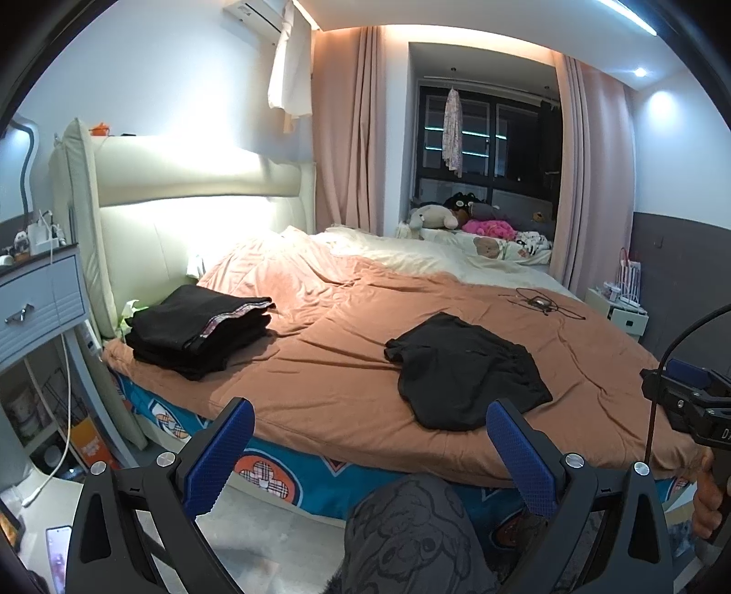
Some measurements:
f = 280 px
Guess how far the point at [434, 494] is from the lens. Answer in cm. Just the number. 33.4
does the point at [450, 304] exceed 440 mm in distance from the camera yes
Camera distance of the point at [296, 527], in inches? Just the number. 24.2
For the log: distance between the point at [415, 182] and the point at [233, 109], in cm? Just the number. 194.4
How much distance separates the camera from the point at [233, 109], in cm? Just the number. 114.9
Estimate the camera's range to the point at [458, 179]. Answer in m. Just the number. 2.485
